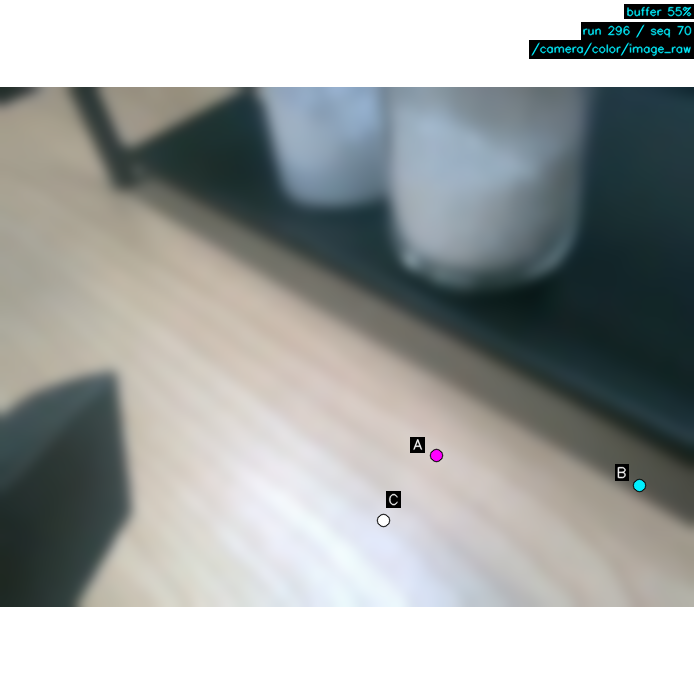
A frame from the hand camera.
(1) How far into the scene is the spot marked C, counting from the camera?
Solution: roughly 15.5 centimeters
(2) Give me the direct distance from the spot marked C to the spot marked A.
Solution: roughly 2.3 centimeters
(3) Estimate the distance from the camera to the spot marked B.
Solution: roughly 15.2 centimeters
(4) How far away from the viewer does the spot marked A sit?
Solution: roughly 16.7 centimeters
